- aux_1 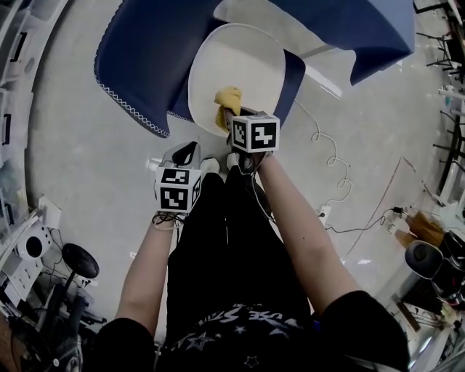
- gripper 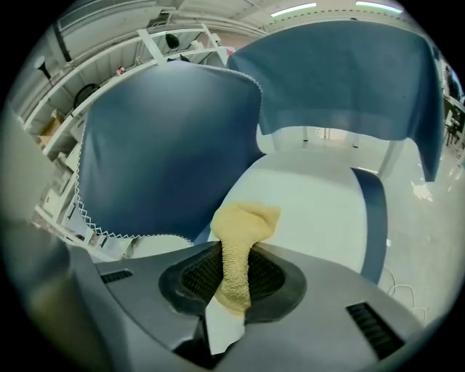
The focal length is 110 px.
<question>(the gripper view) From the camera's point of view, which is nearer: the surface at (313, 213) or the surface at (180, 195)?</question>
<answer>Depth-wise, of the surface at (313, 213) and the surface at (180, 195), the nearer is the surface at (313, 213).</answer>
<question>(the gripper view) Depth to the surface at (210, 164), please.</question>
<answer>The camera's distance to the surface at (210, 164) comes out to 25.6 centimeters.</answer>
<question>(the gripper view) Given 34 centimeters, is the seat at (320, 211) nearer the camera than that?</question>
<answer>Yes.</answer>
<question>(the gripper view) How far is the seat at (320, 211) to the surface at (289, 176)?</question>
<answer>The surface at (289, 176) lies at a distance from the seat at (320, 211) of about 10.9 centimeters.</answer>
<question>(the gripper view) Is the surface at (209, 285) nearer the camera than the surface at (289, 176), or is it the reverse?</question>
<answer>Comparing the surface at (209, 285) with the surface at (289, 176), the nearer to the camera is the surface at (209, 285).</answer>
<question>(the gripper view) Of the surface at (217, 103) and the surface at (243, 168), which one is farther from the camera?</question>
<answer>Between the surface at (243, 168) and the surface at (217, 103), the object deeper in the scene is the surface at (243, 168).</answer>
